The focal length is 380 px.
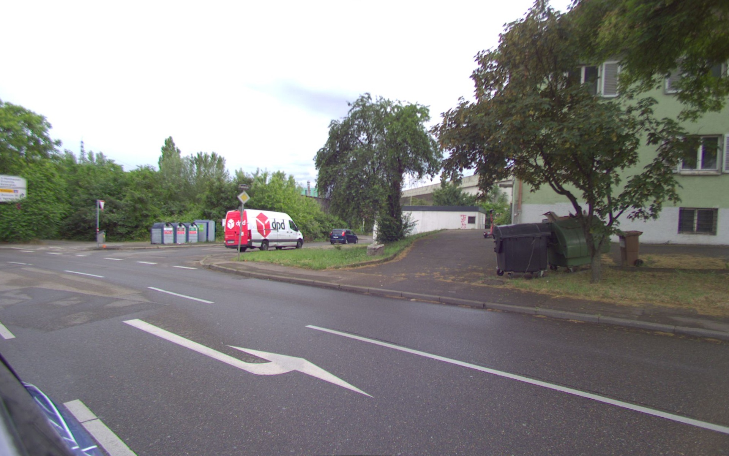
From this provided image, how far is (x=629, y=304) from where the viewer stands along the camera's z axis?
7185mm

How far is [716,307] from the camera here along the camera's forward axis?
6.88m

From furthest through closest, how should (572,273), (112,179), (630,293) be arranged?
(112,179) > (572,273) > (630,293)

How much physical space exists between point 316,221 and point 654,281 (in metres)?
40.6

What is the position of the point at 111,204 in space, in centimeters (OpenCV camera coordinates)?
(-2425, -214, 3713)

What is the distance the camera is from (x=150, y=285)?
10.5 m

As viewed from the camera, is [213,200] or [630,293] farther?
[213,200]

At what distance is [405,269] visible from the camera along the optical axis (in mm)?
12432

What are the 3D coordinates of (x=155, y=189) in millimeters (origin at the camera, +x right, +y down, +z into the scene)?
(-20893, -3686, 38874)

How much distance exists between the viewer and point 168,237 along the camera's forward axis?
2945 cm

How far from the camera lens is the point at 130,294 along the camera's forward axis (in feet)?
29.6

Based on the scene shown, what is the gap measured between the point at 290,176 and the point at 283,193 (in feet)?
91.4

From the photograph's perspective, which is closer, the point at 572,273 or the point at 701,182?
the point at 572,273

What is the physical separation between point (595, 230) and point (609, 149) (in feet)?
6.04

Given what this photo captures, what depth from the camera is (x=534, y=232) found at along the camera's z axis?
9.74 meters

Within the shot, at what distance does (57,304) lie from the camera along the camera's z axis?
764cm

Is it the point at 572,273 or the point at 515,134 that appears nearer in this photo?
the point at 515,134

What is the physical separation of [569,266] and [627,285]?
146cm

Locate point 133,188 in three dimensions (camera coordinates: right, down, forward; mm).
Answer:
(-22295, -3645, 37535)

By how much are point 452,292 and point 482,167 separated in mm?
3377

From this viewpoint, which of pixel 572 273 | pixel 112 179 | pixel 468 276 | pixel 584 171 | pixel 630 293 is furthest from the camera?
pixel 112 179

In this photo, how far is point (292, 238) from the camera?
88.4ft

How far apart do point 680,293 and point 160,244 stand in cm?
3054
